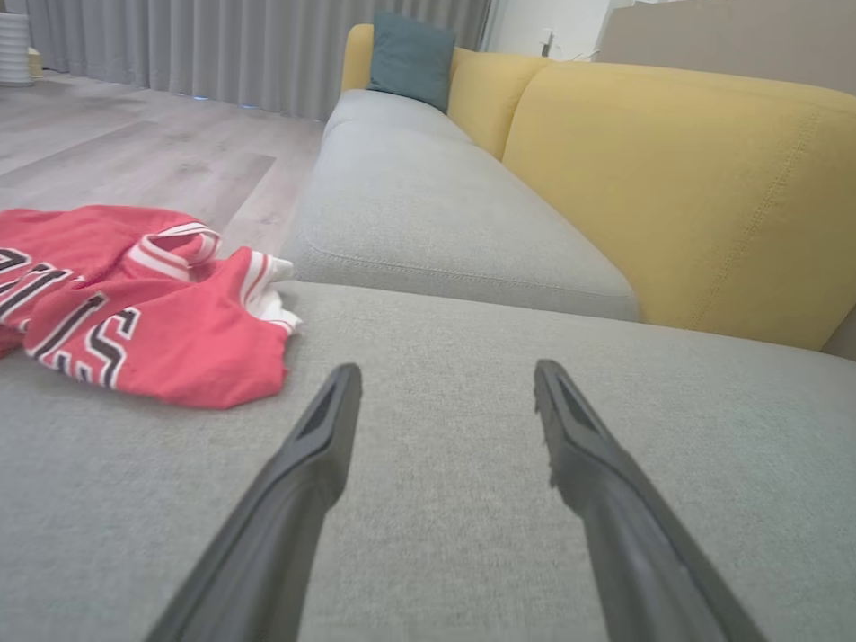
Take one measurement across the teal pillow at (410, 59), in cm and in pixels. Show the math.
Actual size ≈ 43.7 cm
Opposite edges: (373, 48), (449, 72)
Size in the image = √((449 − 373)² + (72 − 48)²) = 80 px
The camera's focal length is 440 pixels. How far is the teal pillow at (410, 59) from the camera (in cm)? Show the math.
Depth = focal length × actual size ÷ size in the image = 440 × 43.7 ÷ 80 = 240.3 cm
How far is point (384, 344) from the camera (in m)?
0.338
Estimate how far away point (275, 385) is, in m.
0.261
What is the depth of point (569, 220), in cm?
102.6
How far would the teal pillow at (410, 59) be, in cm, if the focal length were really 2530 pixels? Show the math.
Depth = focal length × actual size ÷ size in the image = 2530 × 43.7 ÷ 80 = 1382.0 cm
